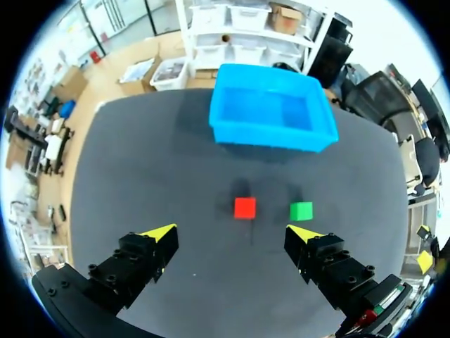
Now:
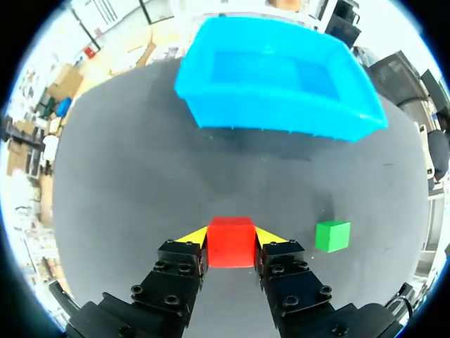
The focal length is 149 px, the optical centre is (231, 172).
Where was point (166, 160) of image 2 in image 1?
[193, 161]
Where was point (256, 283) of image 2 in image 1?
[251, 245]
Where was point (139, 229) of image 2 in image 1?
[170, 207]
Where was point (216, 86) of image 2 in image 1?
[231, 122]
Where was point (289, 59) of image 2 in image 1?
[276, 94]
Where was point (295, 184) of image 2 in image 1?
[274, 178]
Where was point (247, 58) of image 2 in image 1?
[247, 94]
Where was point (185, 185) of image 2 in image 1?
[207, 177]
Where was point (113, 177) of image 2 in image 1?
[150, 172]
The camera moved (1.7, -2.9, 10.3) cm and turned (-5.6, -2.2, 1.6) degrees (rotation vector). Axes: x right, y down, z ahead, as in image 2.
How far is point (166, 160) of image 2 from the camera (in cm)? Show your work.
Same point in image 1: (193, 161)
Lens distortion: too large to triangulate
Depth by eye ≈ 16.0 cm
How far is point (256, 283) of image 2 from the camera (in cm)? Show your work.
Same point in image 1: (251, 245)
Lens distortion: too large to triangulate
Depth by eye ≈ 13.5 cm
